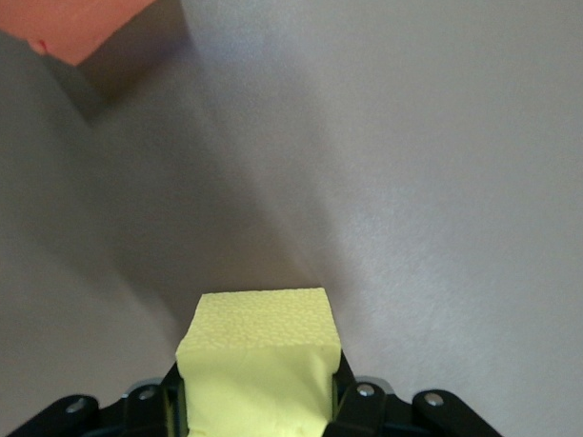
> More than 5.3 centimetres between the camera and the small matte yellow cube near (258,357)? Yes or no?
Yes.
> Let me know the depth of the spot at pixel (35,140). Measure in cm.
17.3 centimetres.
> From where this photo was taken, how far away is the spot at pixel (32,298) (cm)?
18.2 centimetres.
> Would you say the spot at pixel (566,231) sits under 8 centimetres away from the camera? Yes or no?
No.
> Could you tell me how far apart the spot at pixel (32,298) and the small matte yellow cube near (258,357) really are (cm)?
13.3 centimetres.
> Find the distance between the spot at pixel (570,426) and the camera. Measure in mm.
184 millimetres.
